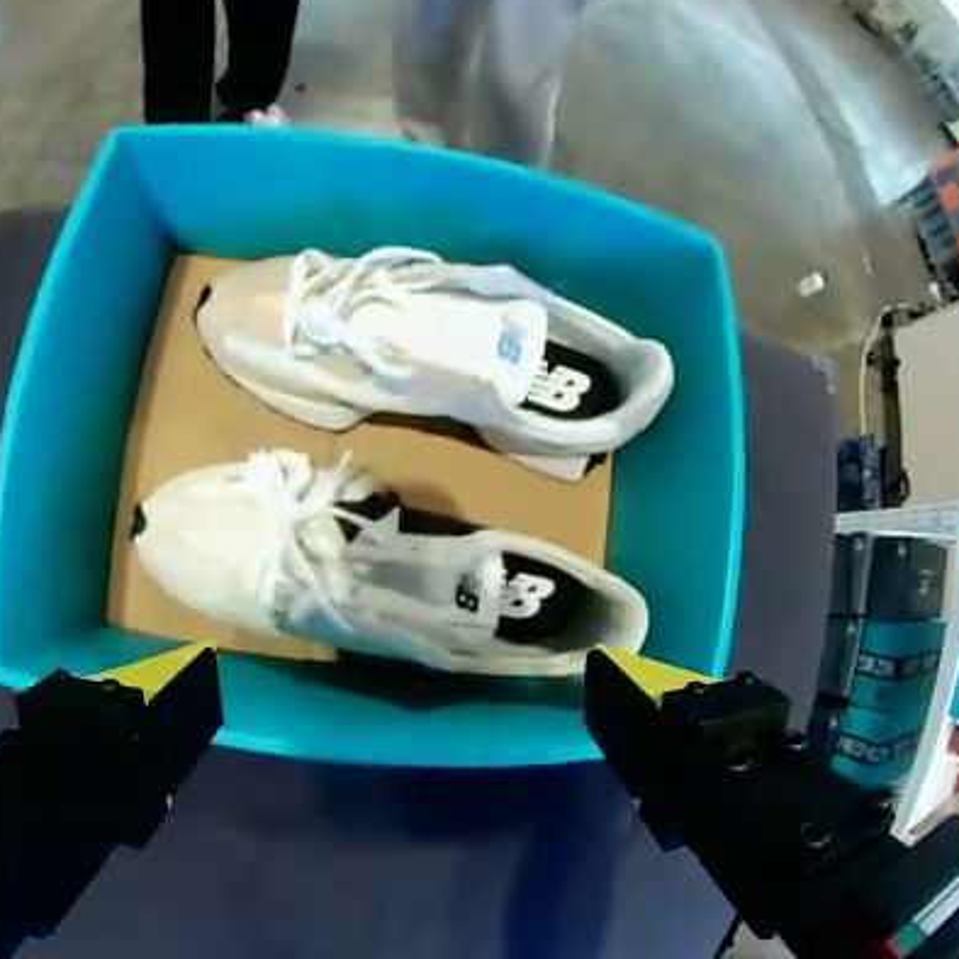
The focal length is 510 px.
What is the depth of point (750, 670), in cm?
37.2
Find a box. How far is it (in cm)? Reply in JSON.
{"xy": [169, 191], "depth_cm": 26.5}
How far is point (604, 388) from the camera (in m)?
0.31
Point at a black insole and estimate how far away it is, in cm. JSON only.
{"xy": [575, 385], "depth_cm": 31.3}
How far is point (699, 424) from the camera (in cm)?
27.1
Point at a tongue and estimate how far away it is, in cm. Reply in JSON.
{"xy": [488, 341], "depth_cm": 25.5}
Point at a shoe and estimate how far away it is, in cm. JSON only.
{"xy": [278, 544], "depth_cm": 24.1}
